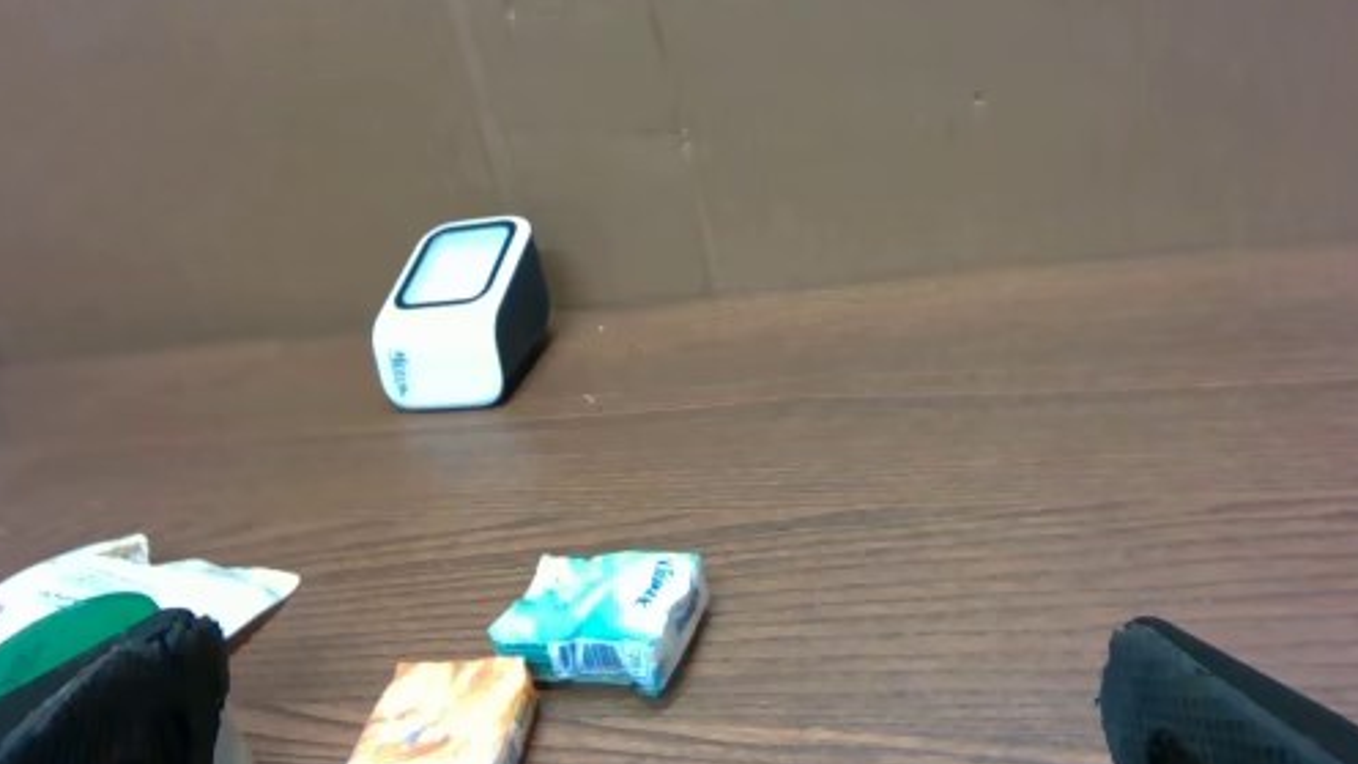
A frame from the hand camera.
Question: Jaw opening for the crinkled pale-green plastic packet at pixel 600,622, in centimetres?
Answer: 5.0

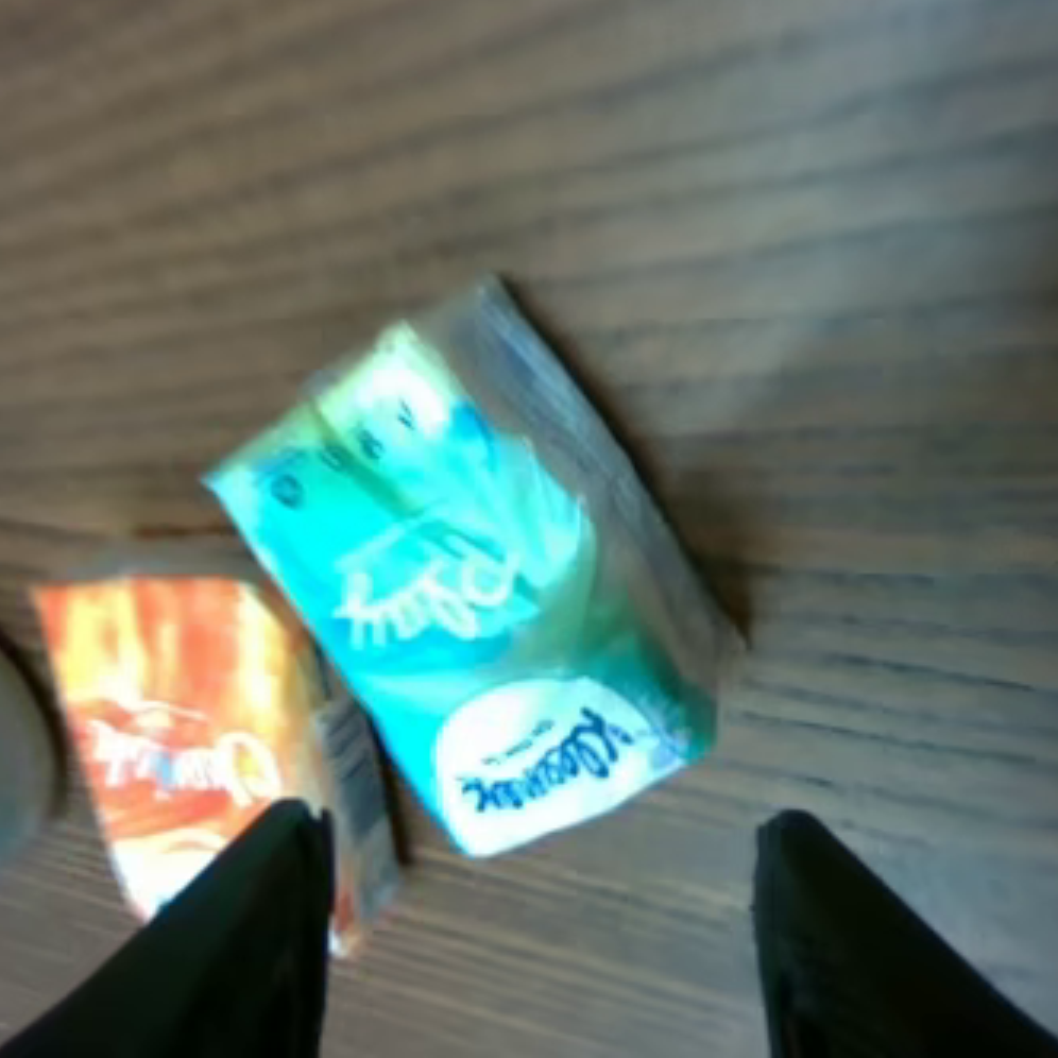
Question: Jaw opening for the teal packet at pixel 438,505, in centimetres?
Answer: 5.0

